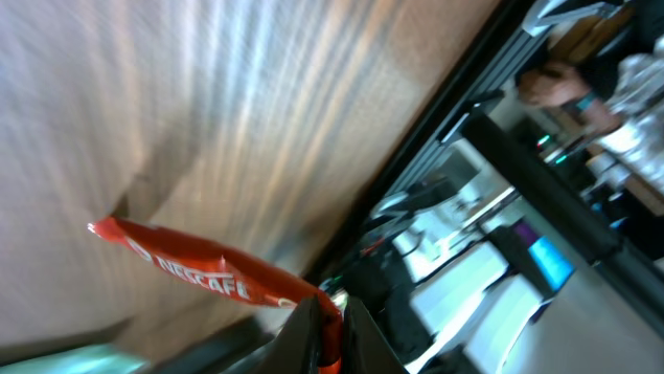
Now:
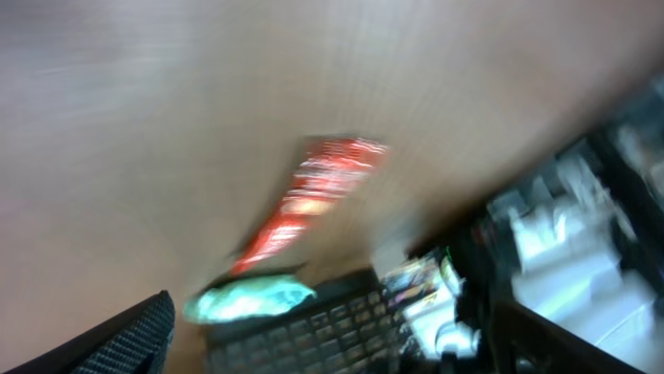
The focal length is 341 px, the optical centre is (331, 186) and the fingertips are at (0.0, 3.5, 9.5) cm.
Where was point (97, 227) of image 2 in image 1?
out of view
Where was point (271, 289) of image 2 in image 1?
[56, 373]
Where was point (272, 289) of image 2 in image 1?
[58, 373]
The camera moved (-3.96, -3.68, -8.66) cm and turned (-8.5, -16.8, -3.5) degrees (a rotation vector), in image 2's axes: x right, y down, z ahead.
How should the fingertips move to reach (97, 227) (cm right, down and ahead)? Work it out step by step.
In image 1: out of view, so can't triangulate
Estimated depth ≈ 15.1 cm
Right of the camera ≈ -10.5 cm
Down from the camera ≈ 1.9 cm
From the fingertips = (right, down, depth) - fingertips = (-10.5, 1.9, 15.1) - (0.0, 3.5, 9.5) = (-10.5, -1.6, 5.6) cm
Between the fingers? no
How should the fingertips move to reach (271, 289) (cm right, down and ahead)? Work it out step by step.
In image 1: (56, 373)
Lens distortion: small
With the camera's turn undone = (56, 373) rotated by (8.5, 16.8, 3.5) degrees = (196, 278)
Shift in x = 196 - 271 = -75 px
Pixels from centre = 196 - 331 = -135 px
Depth = (focal length * move right - pixels from centre * move ahead) / shift = (341 * (-3.96) - (-135) * (-8.66)) / (-75) = (-1350.36 - 1169.1) / (-75) = -2519.46 / (-75) = 33.6 cm
Right of the camera = (x - centre x) * depth / focal length = (271 - 331) * 33.6 / 341 = -5.9 cm
Down from the camera = (y - centre y) * depth / focal length = (289 - 186) * 33.6 / 341 = 10.1 cm
From the fingertips = (right, down, depth) - fingertips = (-5.9, 10.1, 33.6) - (0.0, 3.5, 9.5) = (-5.9, 6.6, 24.1) cm
Between the fingers? no
